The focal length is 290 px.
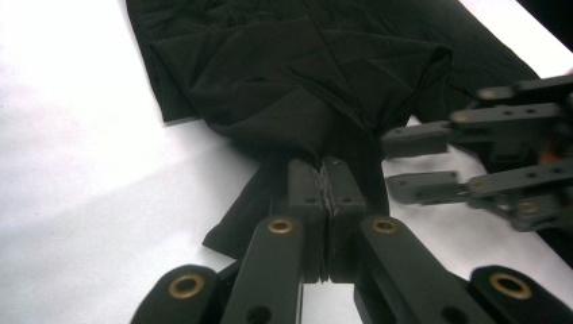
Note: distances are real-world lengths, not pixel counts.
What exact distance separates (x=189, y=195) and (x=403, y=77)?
174 millimetres

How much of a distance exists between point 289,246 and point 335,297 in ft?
0.341

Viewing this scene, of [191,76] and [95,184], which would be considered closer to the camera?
[95,184]

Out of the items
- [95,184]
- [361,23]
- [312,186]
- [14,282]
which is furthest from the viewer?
[361,23]

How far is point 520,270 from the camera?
0.662 ft

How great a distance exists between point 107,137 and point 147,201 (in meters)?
0.042

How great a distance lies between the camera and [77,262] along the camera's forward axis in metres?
0.123

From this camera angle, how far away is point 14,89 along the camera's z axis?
5.78 inches

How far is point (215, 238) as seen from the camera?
13.4 centimetres

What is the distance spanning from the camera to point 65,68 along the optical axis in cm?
16.1

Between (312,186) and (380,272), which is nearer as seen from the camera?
(380,272)

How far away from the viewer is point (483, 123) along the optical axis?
0.548 feet

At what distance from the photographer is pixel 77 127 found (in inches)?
5.84

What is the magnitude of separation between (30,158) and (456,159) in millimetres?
272

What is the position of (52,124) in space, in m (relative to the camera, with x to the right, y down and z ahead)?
(-0.117, -0.019, 0.145)

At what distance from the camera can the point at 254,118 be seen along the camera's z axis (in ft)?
0.489

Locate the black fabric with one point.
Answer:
(291, 81)

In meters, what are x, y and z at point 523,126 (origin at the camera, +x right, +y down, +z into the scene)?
(0.133, -0.020, 0.163)
